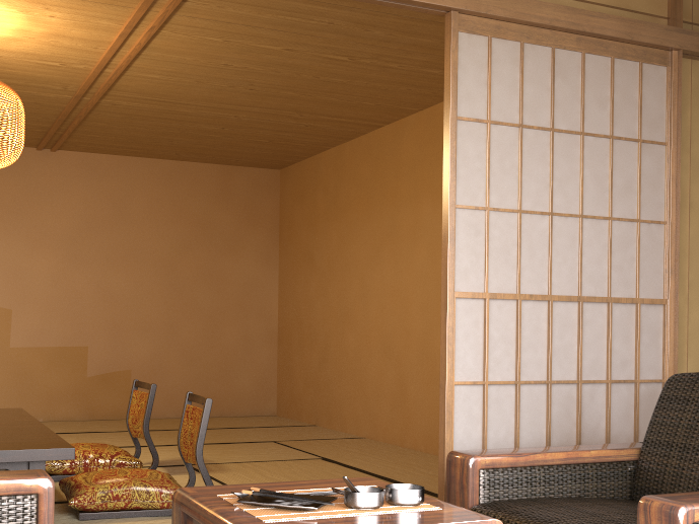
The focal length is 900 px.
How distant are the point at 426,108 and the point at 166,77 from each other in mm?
1927

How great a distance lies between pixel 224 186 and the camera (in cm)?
893

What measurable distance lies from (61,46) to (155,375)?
4.02 metres

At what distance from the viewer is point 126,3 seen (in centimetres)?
456

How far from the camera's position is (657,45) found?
344cm

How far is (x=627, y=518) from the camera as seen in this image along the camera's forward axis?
2.26 meters

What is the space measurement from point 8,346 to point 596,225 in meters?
5.51

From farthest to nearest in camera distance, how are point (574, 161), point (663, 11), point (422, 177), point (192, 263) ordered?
point (192, 263) > point (422, 177) > point (574, 161) > point (663, 11)

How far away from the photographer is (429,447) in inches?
252

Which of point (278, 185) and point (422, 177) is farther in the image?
point (278, 185)

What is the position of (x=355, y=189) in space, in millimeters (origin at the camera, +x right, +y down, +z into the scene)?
(47, -611, 7664)

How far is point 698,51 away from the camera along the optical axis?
353 centimetres

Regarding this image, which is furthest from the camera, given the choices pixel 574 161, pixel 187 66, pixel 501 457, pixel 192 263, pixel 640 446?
pixel 192 263

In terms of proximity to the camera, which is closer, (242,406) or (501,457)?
(501,457)

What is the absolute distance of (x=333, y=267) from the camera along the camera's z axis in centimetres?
798

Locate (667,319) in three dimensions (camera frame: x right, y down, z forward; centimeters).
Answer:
(118, 22, 342)

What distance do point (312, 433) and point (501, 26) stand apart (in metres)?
4.97

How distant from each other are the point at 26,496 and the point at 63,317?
6.45 meters

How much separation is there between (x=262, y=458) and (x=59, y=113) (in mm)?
3070

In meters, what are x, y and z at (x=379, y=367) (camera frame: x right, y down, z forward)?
(0.24, 0.84, 7.13)

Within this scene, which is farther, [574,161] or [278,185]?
[278,185]

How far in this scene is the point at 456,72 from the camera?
306 cm

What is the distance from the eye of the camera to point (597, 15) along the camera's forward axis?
3.31m
